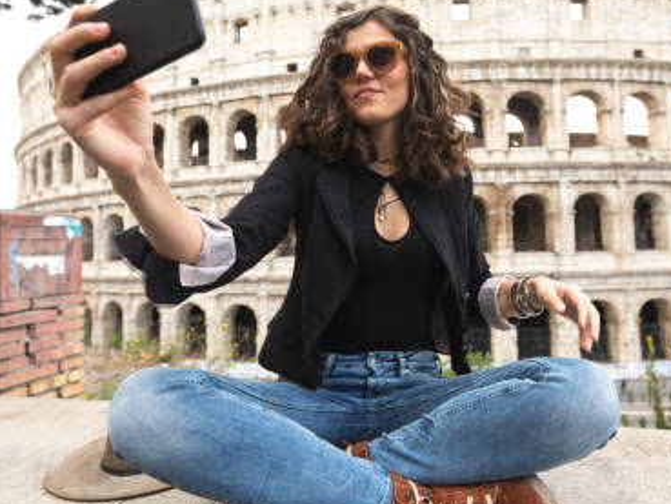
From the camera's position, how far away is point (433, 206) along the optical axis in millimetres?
1658

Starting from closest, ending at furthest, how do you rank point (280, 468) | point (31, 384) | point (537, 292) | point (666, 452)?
point (280, 468), point (537, 292), point (666, 452), point (31, 384)

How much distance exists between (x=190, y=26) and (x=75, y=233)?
3.88 metres

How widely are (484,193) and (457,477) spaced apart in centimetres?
1455

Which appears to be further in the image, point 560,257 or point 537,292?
point 560,257

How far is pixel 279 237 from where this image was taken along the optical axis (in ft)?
5.08

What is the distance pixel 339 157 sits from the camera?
1.63 meters

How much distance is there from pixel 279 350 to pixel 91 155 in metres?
0.86

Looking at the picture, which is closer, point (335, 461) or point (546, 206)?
point (335, 461)

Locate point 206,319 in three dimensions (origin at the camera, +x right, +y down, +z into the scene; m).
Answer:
(-4.55, 2.33, 17.48)

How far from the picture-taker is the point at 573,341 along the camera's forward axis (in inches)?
583

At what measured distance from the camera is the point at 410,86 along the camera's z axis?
1.70 m

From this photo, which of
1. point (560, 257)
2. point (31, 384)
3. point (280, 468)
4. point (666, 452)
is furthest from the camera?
point (560, 257)

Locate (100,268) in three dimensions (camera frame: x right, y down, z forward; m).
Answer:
(-8.85, 0.52, 18.77)

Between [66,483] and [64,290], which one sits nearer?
[66,483]

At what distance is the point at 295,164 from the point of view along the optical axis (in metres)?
1.63

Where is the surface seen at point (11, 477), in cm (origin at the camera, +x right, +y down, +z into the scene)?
(-113, 78, 182)

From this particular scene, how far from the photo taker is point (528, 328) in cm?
1579

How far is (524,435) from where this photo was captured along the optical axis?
1157mm

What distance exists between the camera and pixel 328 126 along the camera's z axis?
159 cm

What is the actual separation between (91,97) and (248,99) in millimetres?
16531

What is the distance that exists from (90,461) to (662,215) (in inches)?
695

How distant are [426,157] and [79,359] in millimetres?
3883
